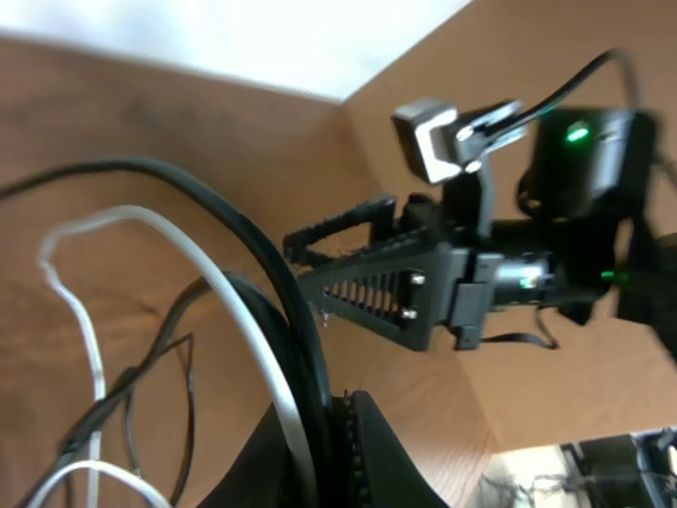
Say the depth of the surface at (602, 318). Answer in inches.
32 in

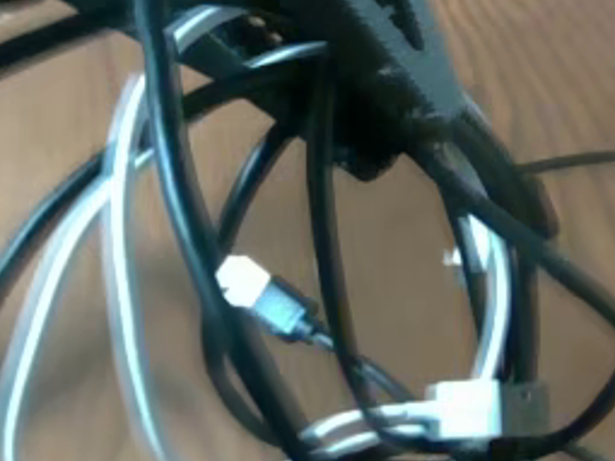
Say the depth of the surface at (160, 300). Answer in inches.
18 in

